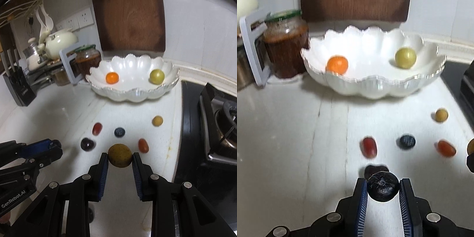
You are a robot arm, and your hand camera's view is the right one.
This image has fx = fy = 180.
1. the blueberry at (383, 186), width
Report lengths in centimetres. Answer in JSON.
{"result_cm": 2.2}
